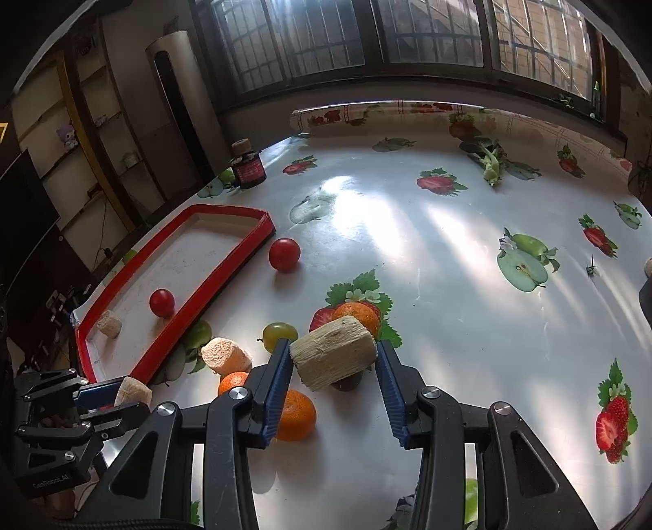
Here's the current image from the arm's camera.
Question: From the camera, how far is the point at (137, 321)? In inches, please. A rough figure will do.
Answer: 10

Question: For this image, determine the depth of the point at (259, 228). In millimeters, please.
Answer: 275

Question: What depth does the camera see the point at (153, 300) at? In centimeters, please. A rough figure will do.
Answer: 23

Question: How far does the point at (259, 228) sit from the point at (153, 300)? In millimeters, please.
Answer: 150

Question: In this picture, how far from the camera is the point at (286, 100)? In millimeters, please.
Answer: 1351

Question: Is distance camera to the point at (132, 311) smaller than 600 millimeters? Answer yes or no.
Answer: Yes

